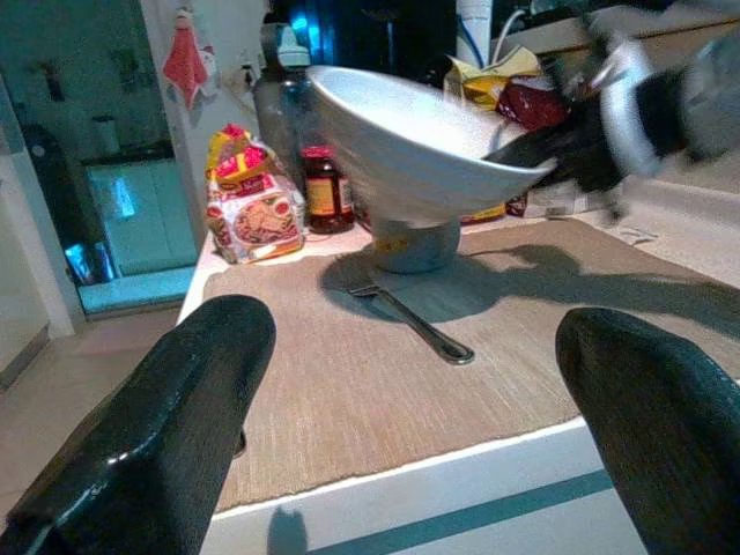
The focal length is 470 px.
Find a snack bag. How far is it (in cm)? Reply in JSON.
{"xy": [256, 205], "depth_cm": 50.7}
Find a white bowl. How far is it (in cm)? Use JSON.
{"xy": [409, 147], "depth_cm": 25.9}
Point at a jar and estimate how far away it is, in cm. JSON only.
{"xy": [327, 187], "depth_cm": 57.4}
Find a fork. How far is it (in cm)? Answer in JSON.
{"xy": [451, 349], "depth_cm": 30.4}
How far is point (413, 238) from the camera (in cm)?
42.9
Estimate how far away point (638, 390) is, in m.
0.08
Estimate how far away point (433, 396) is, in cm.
26.3
